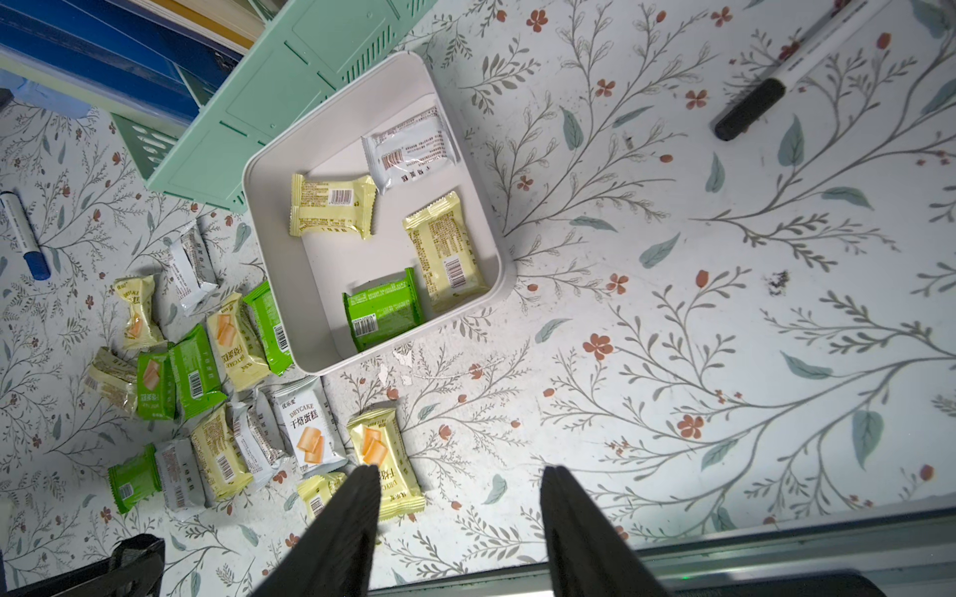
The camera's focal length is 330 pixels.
How far must the end effector travel sideways and vertically to aim directly at the white packet at pixel <413, 148>? Round it.
Answer:
The offset is 5 cm left and 6 cm up.
What's the remaining forward stroke to the green packet at pixel <383, 309>? Round it.
Answer:
Close to 19 cm.
Give me the side offset to the yellow packet at pixel <330, 206>, measured from the fingertips. Round it.
Answer:
12 cm left, more or less.
Is the gripper more to the left than the green packet at pixel <383, 309> is?
Answer:
no
